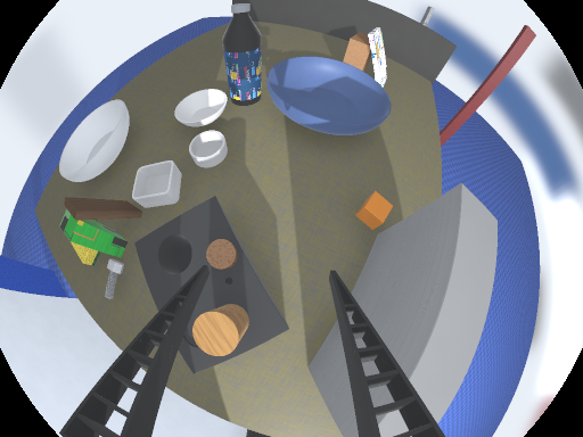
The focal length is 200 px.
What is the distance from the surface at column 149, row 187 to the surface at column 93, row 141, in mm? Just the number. 284
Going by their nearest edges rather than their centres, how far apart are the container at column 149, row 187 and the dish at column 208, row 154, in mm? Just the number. 29
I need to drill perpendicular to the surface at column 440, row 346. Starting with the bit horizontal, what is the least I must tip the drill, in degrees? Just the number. 90
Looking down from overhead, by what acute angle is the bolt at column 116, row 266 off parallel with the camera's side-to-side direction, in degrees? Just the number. 77
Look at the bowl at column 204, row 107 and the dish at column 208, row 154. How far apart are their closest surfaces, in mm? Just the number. 21
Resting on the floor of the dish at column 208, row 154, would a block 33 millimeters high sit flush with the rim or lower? no
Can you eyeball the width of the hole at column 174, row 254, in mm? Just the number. 45
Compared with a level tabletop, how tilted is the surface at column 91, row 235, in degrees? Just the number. 90
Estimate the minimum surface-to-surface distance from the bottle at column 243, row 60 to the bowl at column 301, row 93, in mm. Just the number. 16
